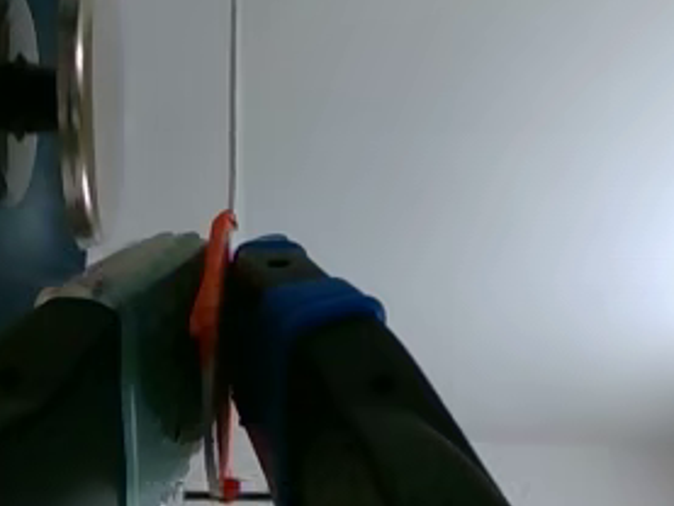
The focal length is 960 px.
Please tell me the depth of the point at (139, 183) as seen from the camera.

Looks like 1.56 m.

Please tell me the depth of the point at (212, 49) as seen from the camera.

Looks like 1.29 m.

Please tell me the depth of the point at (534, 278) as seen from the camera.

Looks like 1.84 m.

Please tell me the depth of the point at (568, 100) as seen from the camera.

Looks like 1.39 m.

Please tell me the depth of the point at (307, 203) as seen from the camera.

Looks like 1.62 m.

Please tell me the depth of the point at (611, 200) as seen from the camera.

Looks like 1.61 m.

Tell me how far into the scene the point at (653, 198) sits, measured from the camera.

About 1.61 m from the camera.

